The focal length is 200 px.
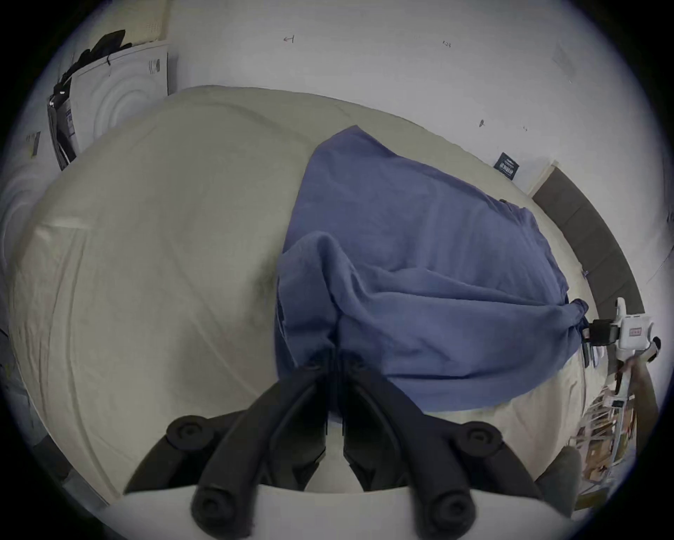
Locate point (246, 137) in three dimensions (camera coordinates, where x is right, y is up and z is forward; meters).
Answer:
(-0.134, 0.196, 0.233)

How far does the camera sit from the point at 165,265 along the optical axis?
4.47 inches

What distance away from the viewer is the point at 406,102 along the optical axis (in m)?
0.652

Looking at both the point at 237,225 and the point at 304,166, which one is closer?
the point at 237,225

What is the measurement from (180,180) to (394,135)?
0.473 meters

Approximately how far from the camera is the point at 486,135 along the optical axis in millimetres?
683

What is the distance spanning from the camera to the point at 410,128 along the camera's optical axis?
567 mm

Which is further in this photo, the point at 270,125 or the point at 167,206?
the point at 270,125

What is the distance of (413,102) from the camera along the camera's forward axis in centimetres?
64.7

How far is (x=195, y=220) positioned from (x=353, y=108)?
2.290ft

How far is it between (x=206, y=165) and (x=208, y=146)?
6.2cm

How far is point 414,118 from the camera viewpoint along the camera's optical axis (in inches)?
27.78

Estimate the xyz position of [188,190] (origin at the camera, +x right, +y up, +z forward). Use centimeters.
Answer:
(-15.2, 8.2, 15.5)

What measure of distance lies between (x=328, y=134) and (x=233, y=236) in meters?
0.268

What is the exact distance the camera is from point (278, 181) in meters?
0.188

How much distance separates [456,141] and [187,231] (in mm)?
1141

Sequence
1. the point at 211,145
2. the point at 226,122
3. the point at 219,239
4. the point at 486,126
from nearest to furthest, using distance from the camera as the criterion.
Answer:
1. the point at 219,239
2. the point at 211,145
3. the point at 226,122
4. the point at 486,126

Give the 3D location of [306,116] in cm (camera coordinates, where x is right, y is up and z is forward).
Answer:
(-6.6, 33.4, 34.4)

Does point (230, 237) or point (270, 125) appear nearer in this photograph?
point (230, 237)

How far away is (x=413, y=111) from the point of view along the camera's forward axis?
0.680 m

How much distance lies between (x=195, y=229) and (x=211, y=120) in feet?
1.018

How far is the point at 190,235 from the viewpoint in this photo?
0.132 m

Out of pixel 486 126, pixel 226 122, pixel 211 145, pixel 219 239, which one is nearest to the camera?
pixel 219 239
